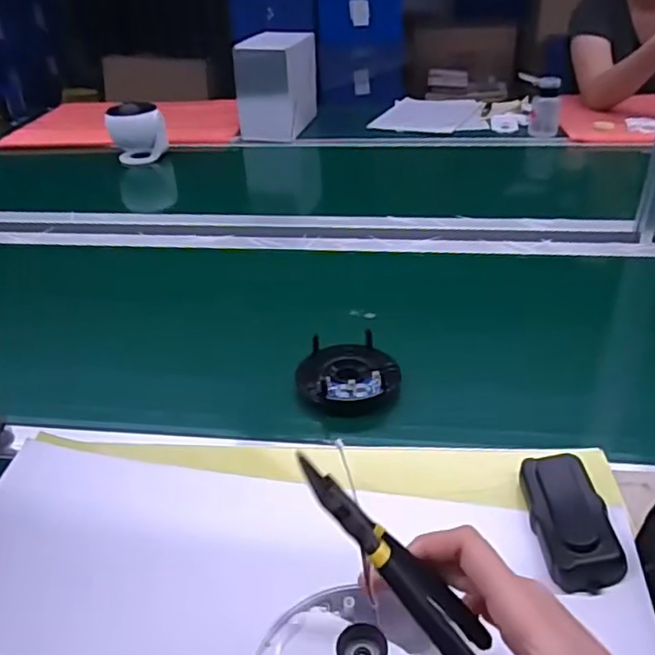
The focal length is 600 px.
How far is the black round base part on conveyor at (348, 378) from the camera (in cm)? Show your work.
Edge pixels: (294, 374), (401, 374)
True size: about 10.8 cm
Apparent size = 401 - 294 = 107 px
Distance = focal length * true size / apparent size = 600 * 10.8 / 107 = 60.6 cm
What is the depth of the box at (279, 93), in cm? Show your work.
Edge pixels: (274, 31), (274, 142)
True size: about 25.2 cm
Apparent size = 142 - 31 = 111 px
Distance = focal length * true size / apparent size = 600 * 25.2 / 111 = 136.2 cm
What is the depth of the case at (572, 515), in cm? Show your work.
Edge pixels: (543, 457), (597, 593)
True size: about 10.8 cm
Apparent size = sqrt((597 - 543)^2 + (593 - 457)^2) = 146 px
Distance = focal length * true size / apparent size = 600 * 10.8 / 146 = 44.4 cm
